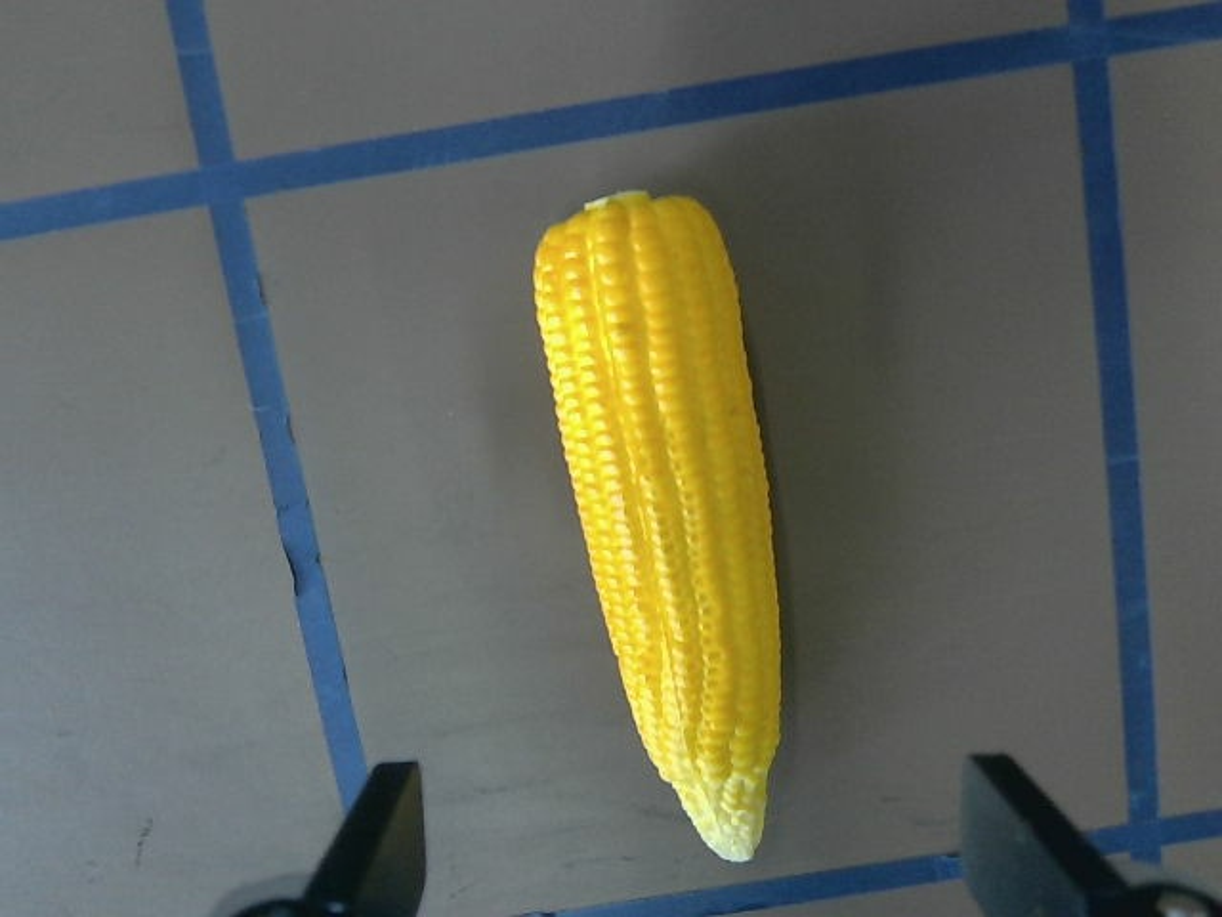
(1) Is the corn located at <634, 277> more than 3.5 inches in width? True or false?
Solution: false
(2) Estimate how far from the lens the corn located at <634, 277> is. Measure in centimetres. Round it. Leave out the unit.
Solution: 20
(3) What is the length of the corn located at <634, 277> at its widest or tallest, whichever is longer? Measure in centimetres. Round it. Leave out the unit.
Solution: 18
